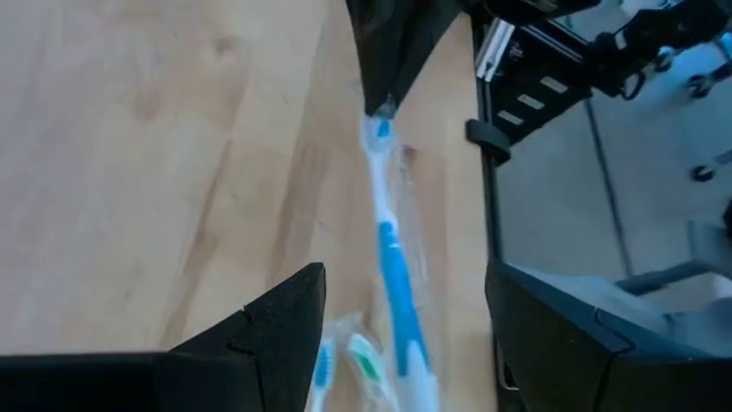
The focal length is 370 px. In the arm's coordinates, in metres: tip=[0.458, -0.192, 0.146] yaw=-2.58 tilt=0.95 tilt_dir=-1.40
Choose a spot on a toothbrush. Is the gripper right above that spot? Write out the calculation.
Toothbrush: at (397, 275)
Spot straight below the gripper: (273, 344)
Error right in the image ≈ 0.015 m
Error up in the image ≈ 0.011 m
Image right, in the arm's axes = (cos(yaw), sin(yaw)) = (cos(-2.58), sin(-2.58)) = (-0.846, -0.533)
Image up, in the arm's axes = (-sin(yaw), cos(yaw)) = (0.533, -0.846)
Move = error right × image right + error up × image up = 0.015 × (-0.846, -0.533) + 0.011 × (0.533, -0.846) = (-0.007, -0.017) m
New position = tip + move = (0.458, -0.192) + (-0.007, -0.017) = (0.451, -0.209) m
Distance to move = √((-0.007)² + (-0.017)²) = 0.018 m
Lined up (within 0.02 m)? 0.018 < 0.02, so yes
